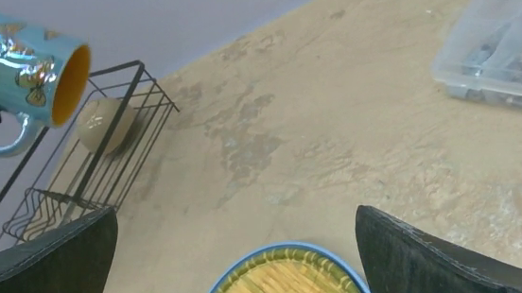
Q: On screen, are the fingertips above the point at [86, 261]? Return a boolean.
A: True
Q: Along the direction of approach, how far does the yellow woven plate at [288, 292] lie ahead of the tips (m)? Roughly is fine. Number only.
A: 0.08
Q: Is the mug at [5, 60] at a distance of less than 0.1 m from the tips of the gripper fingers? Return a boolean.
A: False
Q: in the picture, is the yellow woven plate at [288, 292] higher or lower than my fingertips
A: Lower
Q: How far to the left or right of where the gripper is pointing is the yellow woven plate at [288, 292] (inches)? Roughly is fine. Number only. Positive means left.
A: -2
